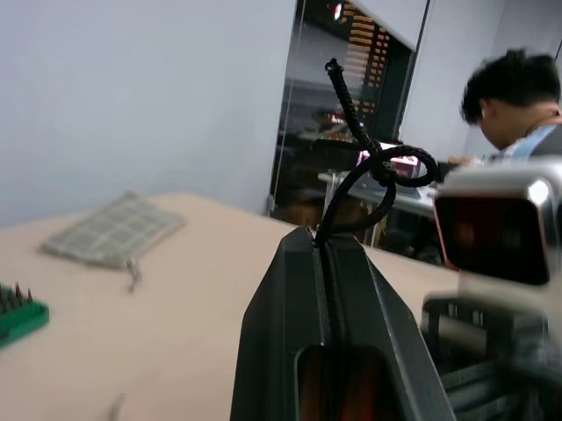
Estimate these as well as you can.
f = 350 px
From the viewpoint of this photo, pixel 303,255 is 7.6 cm away.
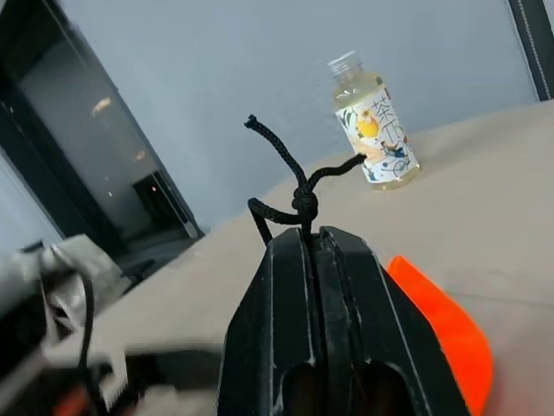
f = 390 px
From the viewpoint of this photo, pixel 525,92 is 66.8 cm away.
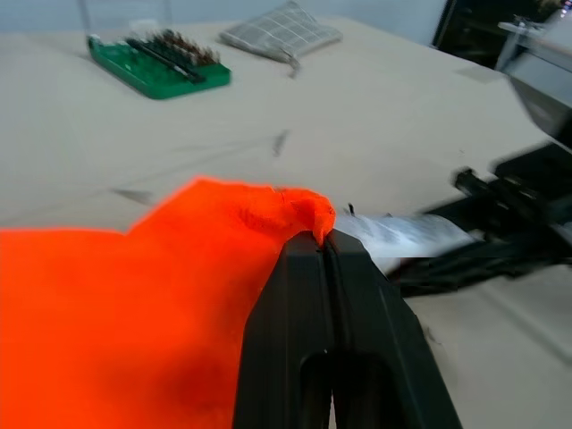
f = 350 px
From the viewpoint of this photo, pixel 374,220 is 12.8 cm away.
